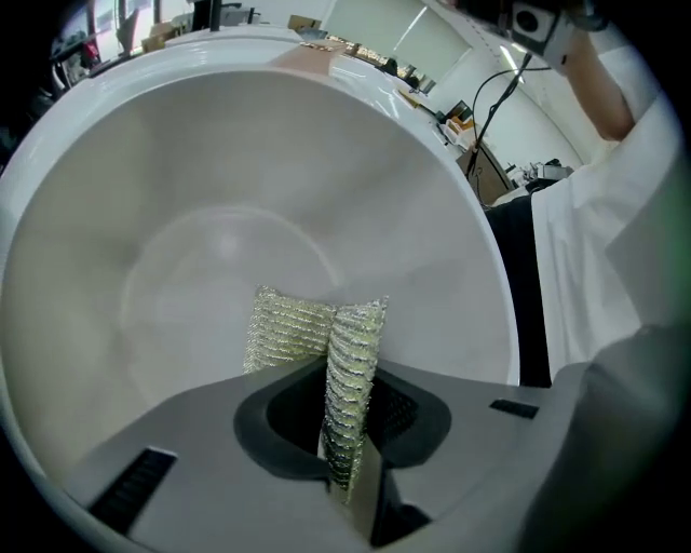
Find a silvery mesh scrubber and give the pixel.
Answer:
(288, 328)

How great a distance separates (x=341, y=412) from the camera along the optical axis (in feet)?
0.250

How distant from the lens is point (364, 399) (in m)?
0.078

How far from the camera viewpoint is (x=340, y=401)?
3.04 inches
